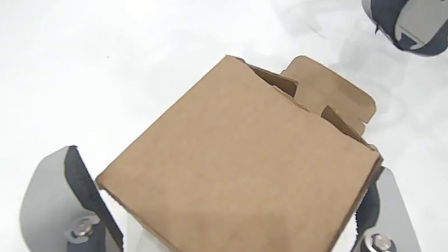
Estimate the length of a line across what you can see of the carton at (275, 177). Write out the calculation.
Actual size ≈ 8.2 cm
Endpoints: (181, 97), (341, 233)
Size in pixels = √((341 − 181)² + (233 − 97)²) = 210 px
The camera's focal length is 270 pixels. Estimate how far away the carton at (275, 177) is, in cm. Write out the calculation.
Depth = focal length × actual size / size in pixels = 270 × 8.2 / 210 = 10.5 cm
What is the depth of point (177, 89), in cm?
21.6
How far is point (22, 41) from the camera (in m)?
0.221
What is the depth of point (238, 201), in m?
0.097
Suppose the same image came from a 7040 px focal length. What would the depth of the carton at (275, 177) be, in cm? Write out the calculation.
Depth = focal length × actual size / size in pixels = 7040 × 8.2 / 210 = 274.9 cm
